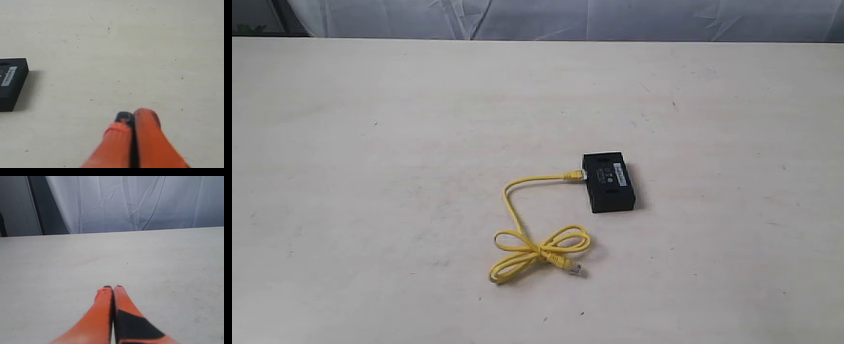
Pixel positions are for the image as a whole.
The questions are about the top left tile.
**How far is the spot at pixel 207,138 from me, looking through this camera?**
About 33 centimetres

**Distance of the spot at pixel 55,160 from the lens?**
About 32 centimetres

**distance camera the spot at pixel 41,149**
About 33 centimetres

